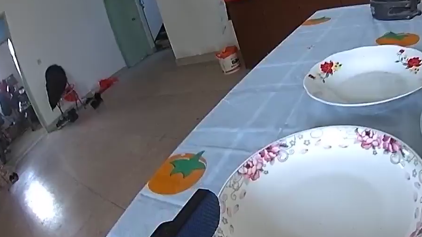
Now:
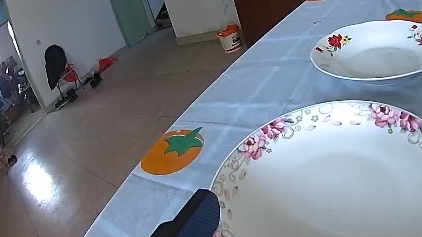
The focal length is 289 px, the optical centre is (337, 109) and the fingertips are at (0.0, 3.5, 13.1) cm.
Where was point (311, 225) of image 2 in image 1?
out of view
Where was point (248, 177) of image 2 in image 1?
[247, 196]
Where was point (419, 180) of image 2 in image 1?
[399, 195]
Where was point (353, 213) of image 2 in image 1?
[341, 226]
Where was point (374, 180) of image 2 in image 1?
[360, 197]
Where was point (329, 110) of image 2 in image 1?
[320, 134]
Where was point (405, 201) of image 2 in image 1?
[386, 214]
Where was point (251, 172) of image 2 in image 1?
[250, 191]
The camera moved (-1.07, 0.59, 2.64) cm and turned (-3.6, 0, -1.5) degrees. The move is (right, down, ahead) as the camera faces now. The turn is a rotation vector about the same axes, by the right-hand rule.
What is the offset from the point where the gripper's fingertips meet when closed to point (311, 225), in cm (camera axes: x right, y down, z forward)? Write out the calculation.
Same point in image 1: out of view, so can't triangulate
Estimated depth ≈ 18.7 cm
Right of the camera ≈ -1.8 cm
Down from the camera ≈ 8.1 cm
Offset = (right, down, depth) − fingertips = (-1.8, 8.1, 18.7) − (0.0, 3.5, 13.1) = (-1.8, 4.6, 5.6) cm
Between the fingers? no
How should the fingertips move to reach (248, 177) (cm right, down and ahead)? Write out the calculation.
Same point in image 1: (247, 196)
Lens distortion: too large to triangulate
Estimated depth ≈ 22.0 cm
Right of the camera ≈ -7.2 cm
Down from the camera ≈ 5.5 cm
Offset = (right, down, depth) − fingertips = (-7.2, 5.5, 22.0) − (0.0, 3.5, 13.1) = (-7.2, 2.0, 8.9) cm
Between the fingers? no
